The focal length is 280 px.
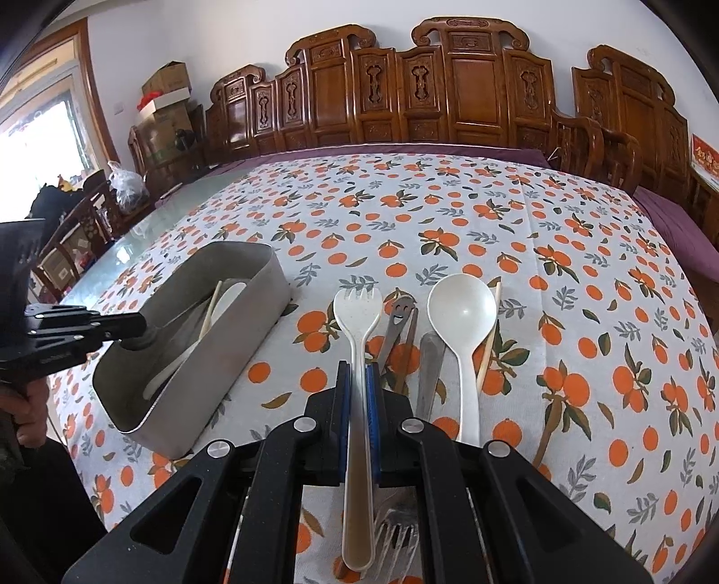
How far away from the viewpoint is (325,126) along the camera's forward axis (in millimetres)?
1213

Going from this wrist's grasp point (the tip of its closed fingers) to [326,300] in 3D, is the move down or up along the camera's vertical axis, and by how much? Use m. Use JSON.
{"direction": "up", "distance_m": 0.039}

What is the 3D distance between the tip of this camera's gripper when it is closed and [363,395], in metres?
0.01

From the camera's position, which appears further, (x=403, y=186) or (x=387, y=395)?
(x=403, y=186)

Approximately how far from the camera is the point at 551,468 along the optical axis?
118mm

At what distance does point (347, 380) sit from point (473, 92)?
1.28 meters

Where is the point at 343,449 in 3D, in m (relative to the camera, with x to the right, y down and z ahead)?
(-0.004, 0.043, 0.074)

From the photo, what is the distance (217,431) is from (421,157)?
1.995 feet

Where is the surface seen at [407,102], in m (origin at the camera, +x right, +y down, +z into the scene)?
(0.220, -0.902, 0.991)

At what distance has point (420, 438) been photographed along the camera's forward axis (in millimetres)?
72

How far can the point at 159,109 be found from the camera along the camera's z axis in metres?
1.16

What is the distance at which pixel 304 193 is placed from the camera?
18.68 inches

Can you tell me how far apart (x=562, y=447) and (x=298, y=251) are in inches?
12.98

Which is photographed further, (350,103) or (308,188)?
(350,103)

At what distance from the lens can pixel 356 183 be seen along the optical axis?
0.47m

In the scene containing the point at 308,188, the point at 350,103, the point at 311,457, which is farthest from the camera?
the point at 350,103

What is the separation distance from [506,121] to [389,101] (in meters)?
0.53

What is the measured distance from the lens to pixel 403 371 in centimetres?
19.4

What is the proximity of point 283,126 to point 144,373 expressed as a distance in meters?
1.53

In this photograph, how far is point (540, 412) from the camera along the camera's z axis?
14.7 centimetres

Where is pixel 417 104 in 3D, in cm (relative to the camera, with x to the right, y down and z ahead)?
(26.3, -87.9, 97.8)

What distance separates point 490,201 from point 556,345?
0.26 m

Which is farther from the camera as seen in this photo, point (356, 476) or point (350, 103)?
point (350, 103)

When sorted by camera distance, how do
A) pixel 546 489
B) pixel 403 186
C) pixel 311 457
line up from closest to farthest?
pixel 546 489, pixel 311 457, pixel 403 186

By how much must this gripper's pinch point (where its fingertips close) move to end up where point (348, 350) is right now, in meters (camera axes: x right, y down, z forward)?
(-0.009, 0.001, 0.086)

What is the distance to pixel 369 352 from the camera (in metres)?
0.21

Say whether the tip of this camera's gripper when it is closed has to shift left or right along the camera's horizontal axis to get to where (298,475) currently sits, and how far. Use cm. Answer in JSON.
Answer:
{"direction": "left", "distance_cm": 1.7}
